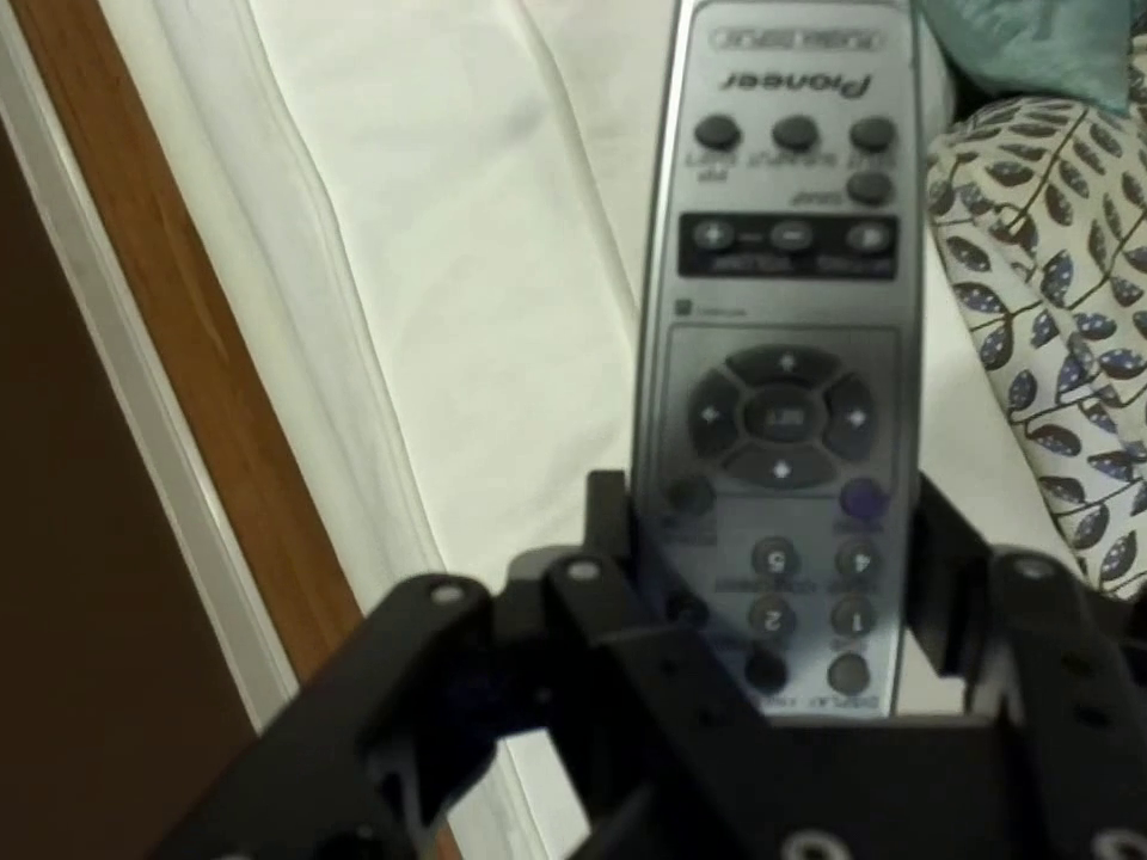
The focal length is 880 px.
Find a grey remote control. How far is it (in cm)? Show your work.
Position in the image: (781, 314)
Endpoints: (640, 352), (921, 362)
Size in the image = √((921 - 640)² + (362 - 352)²) = 281 px
Real size ≈ 4.7 cm
Distance = focal length · real size / size in the image = 880 · 4.7 / 281 = 14.7 cm
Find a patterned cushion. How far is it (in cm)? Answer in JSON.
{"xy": [1142, 234], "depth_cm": 34.1}
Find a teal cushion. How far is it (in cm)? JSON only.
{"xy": [1031, 45], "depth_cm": 39.3}
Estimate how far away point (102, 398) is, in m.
1.539
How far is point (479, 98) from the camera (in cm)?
34.6
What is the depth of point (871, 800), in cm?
8.5
